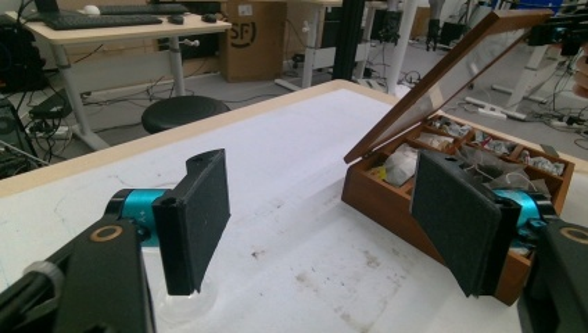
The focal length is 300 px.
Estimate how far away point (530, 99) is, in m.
2.853
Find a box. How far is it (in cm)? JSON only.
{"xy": [251, 43], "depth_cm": 250.8}
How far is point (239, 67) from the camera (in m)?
2.563
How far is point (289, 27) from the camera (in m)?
2.715
